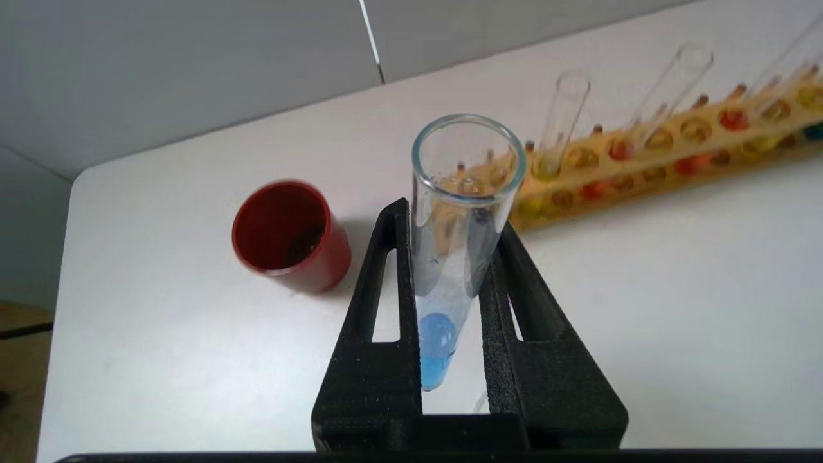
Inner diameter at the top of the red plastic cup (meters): 0.075
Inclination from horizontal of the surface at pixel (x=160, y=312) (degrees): 0
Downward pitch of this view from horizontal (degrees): 66
